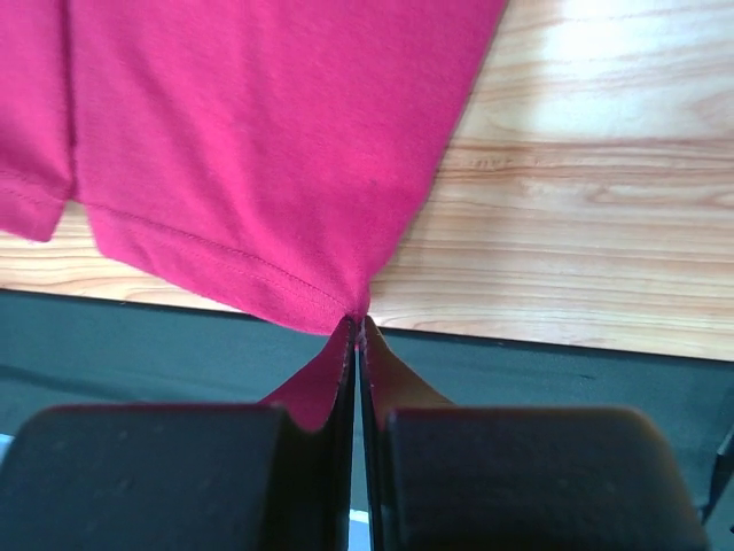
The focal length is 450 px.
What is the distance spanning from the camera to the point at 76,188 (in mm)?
163

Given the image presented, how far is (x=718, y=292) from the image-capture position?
12.4cm

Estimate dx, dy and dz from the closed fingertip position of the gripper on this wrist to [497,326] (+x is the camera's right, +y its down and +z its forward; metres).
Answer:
(0.047, -0.002, 0.002)

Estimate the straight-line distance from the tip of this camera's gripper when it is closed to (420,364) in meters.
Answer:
0.032

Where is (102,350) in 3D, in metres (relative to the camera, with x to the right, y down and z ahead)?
(-0.128, 0.038, 0.217)

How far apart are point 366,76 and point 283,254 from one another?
0.063 metres

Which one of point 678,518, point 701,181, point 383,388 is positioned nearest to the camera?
point 678,518

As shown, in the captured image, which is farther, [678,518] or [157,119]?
[157,119]

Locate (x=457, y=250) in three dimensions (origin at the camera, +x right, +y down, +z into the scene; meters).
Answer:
(0.030, -0.007, 0.140)

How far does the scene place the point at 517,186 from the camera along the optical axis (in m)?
0.124

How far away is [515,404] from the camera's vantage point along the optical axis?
16.4 centimetres

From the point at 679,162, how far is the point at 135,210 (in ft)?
0.553

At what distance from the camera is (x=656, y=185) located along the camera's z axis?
114 millimetres

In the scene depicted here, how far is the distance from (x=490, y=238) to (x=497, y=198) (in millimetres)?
13

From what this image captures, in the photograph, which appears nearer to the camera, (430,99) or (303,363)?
(430,99)

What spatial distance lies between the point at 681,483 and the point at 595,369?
5.11 inches

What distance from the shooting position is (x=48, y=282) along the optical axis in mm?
205

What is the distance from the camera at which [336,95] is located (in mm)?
122

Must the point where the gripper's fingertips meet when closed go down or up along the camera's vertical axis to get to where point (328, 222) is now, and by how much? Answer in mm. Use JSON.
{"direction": "up", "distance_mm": 37}

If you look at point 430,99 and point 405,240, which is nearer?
point 430,99

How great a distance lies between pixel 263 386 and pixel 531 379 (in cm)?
11.1

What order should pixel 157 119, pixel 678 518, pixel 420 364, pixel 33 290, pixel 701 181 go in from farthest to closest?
pixel 33 290
pixel 420 364
pixel 157 119
pixel 701 181
pixel 678 518

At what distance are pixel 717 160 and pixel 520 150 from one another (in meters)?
0.046

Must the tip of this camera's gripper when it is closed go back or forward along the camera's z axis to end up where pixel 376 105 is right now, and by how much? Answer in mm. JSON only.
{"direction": "back", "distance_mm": 29}

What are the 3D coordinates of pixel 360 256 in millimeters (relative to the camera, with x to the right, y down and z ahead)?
(0, -6, 145)

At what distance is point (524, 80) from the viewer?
110mm

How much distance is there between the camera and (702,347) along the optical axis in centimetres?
13.4
